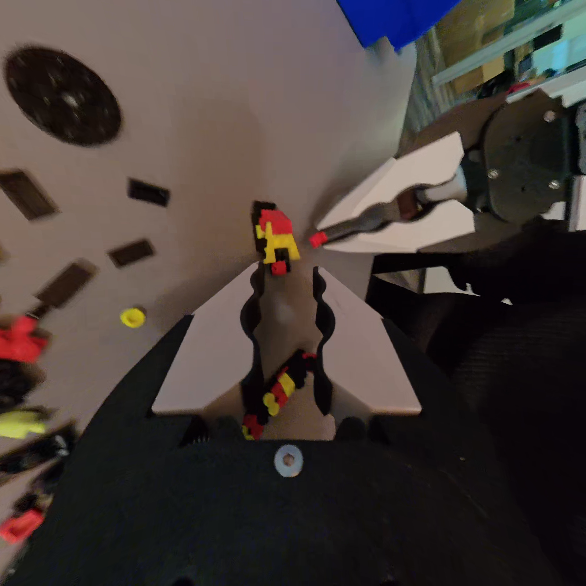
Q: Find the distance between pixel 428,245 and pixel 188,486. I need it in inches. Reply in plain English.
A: The straight-line distance between pixel 428,245 and pixel 188,486 is 7.2 in.
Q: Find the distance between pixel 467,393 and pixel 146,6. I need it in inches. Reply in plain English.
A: The straight-line distance between pixel 467,393 and pixel 146,6 is 13.0 in.
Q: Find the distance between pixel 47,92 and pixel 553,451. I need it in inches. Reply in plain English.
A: The straight-line distance between pixel 47,92 and pixel 553,451 is 13.5 in.
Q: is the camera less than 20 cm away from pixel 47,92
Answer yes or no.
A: Yes.
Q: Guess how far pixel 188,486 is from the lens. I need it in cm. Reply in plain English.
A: Pixel 188,486 sits 4.6 cm from the camera.
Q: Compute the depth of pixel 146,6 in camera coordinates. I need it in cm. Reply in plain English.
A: Looking through the camera, pixel 146,6 is about 11.3 cm away.
